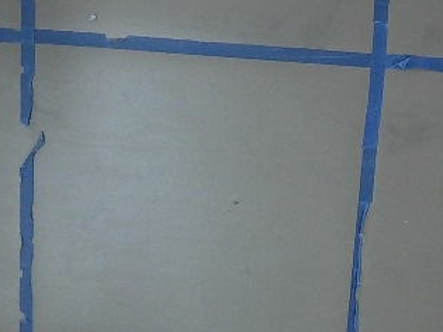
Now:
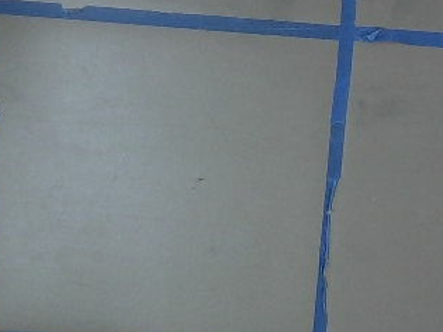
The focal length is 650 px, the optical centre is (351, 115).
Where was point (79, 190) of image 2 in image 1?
[120, 212]
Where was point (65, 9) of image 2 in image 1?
[109, 38]
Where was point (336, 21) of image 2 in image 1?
[368, 49]
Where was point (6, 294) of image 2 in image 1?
[49, 313]
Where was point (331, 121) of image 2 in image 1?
[363, 146]
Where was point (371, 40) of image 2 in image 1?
[403, 67]
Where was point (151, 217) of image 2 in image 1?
[188, 239]
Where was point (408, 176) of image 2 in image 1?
[439, 200]
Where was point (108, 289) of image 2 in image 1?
[147, 308]
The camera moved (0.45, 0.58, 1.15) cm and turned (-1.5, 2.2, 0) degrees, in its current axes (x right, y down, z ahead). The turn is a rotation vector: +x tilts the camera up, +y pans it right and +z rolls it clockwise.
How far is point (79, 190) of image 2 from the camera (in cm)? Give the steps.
Match in image 1: (120, 212)
Lens distortion: small
With the camera's turn undone = (120, 212) rotated by (1.5, -2.2, 0) degrees = (92, 196)
Parallax in x = 92 − 79 = 13 px
Pixels from centre = 92 − 351 = -259 px
Depth = (focal length × move right − pixels from centre × move ahead) ÷ parallax = (650 × 0.45 − (-259) × 1.15) ÷ 13 = (292.5 − (-297.85)) ÷ 13 = 590.35 ÷ 13 = 45.4 cm
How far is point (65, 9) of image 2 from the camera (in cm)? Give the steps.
Match in image 1: (109, 38)
Lens distortion: small
With the camera's turn undone = (109, 38) rotated by (1.5, -2.2, 0) degrees = (79, 19)
Parallax in x = 79 − 65 = 14 px
Pixels from centre = 79 − 351 = -272 px
Depth = (focal length × move right − pixels from centre × move ahead) ÷ parallax = (650 × 0.45 − (-272) × 1.15) ÷ 14 = (292.5 − (-312.8)) ÷ 14 = 605.3 ÷ 14 = 43.2 cm
